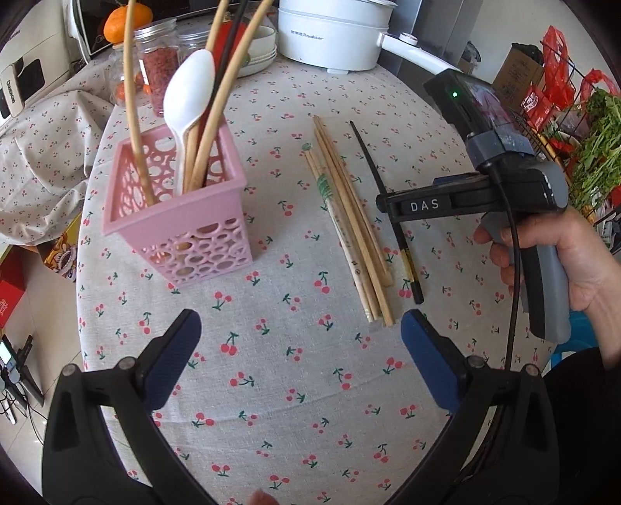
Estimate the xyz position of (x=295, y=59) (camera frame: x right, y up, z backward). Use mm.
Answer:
(-9, 353, -356)

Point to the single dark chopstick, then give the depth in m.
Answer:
(398, 234), 0.212 m

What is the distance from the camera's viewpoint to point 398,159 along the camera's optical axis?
0.884 feet

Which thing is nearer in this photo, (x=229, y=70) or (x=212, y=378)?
(x=229, y=70)

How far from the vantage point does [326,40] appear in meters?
0.300

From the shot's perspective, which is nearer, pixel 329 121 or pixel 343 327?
pixel 343 327

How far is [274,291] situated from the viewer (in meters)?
0.183

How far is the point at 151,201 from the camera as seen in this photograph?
5.28 inches

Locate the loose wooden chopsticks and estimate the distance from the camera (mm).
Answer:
[352,220], 212 mm

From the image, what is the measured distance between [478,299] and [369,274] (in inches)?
5.07

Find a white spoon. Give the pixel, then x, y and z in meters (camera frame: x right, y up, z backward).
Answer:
(186, 97), at (-0.062, 0.080, -0.101)

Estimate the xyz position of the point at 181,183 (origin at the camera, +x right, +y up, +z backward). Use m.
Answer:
(-0.075, 0.039, -0.135)

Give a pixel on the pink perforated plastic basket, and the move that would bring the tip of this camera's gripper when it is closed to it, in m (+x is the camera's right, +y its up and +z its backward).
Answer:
[182,221], offset (-0.060, 0.046, 0.020)

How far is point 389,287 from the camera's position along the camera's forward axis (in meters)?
0.191

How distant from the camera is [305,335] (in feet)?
0.554

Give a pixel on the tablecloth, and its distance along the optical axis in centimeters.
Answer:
(271, 388), 14.7 centimeters

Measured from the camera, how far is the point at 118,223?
0.088 m

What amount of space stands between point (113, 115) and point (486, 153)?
1.637 feet

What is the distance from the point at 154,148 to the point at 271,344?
0.162m

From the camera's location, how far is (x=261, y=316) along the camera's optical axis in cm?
17.2

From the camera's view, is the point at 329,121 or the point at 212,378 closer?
the point at 212,378

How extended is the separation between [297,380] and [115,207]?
161 mm
